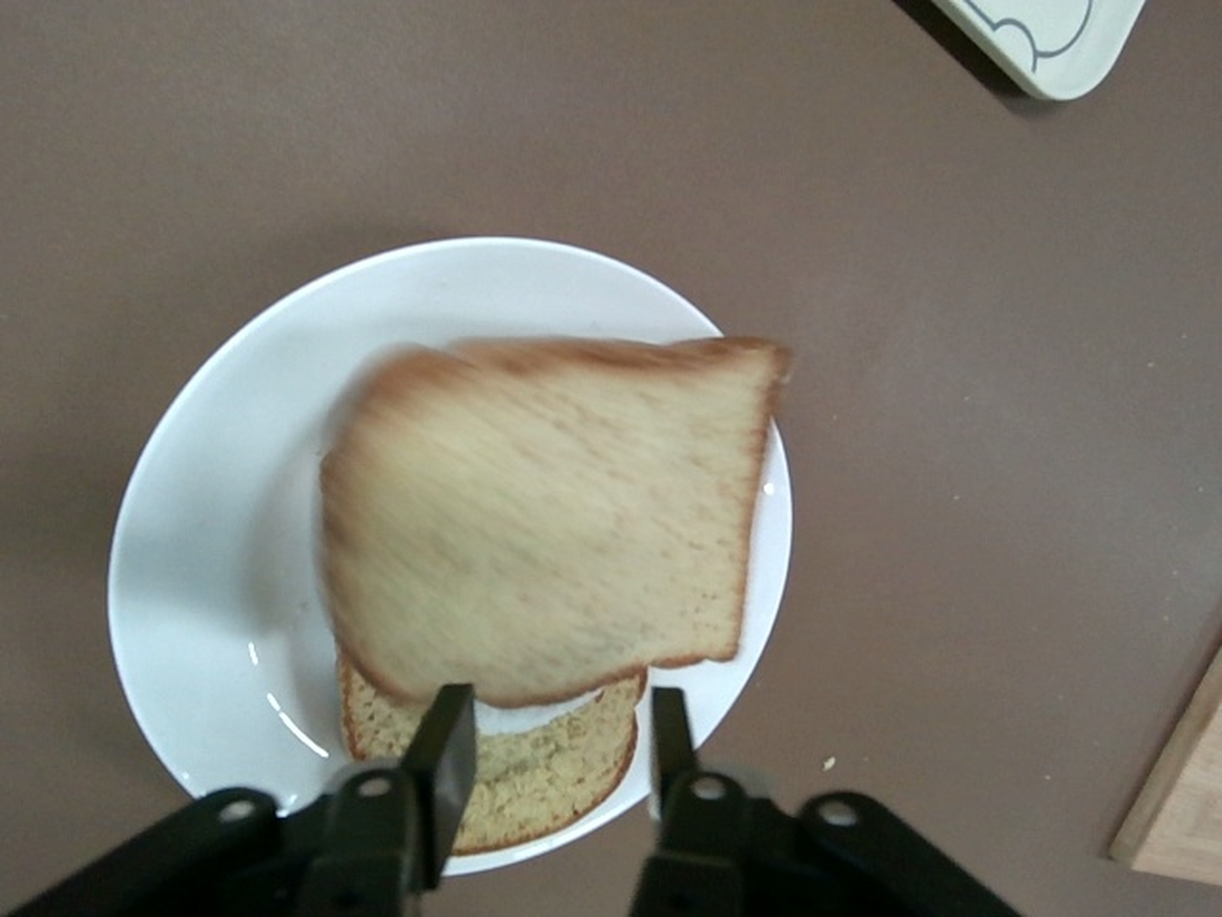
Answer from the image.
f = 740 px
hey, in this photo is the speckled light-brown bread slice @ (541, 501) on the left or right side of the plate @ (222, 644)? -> right
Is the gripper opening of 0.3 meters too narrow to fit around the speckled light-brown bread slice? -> nope
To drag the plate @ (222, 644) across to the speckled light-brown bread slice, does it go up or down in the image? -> up
